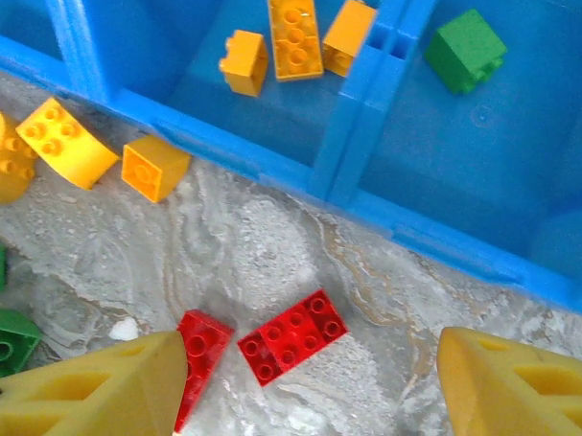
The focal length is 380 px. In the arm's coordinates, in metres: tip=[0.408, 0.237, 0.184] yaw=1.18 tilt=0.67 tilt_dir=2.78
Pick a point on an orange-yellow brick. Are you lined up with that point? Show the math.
Orange-yellow brick: at (52, 131)
Going straight down, the gripper lands at: (317, 316)
Offset right in the image ≈ -0.167 m
Offset up in the image ≈ 0.117 m
Image right, in the arm's axes = (cos(yaw), sin(yaw)) = (cos(1.18), sin(1.18)) = (0.381, 0.925)
Image up, in the arm's axes = (-sin(yaw), cos(yaw)) = (-0.925, 0.381)
Move = offset right · image right + offset up · image up = -0.167 · (0.381, 0.925) + 0.117 · (-0.925, 0.381) = (-0.172, -0.110) m
Target = tip + move = (0.408, 0.237) + (-0.172, -0.110) = (0.236, 0.127) m
Distance to move = √((-0.172)² + (-0.110)²) = 0.204 m
Lined up (within 0.02 m)? 0.204 ≥ 0.02, so no
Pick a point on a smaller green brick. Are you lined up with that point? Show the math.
Smaller green brick: at (465, 52)
Going straight down, the gripper lands at: (317, 316)
Offset right in the image ≈ 0.102 m
Offset up in the image ≈ 0.167 m
Image right, in the arm's axes = (cos(yaw), sin(yaw)) = (cos(1.18), sin(1.18)) = (0.381, 0.925)
Image up, in the arm's axes = (-sin(yaw), cos(yaw)) = (-0.925, 0.381)
Move = offset right · image right + offset up · image up = 0.102 · (0.381, 0.925) + 0.167 · (-0.925, 0.381) = (-0.116, 0.158) m
Target = tip + move = (0.408, 0.237) + (-0.116, 0.158) = (0.292, 0.395) m
Distance to move = √((-0.116)² + 0.158²) = 0.196 m
Lined up (within 0.02 m)? 0.196 ≥ 0.02, so no
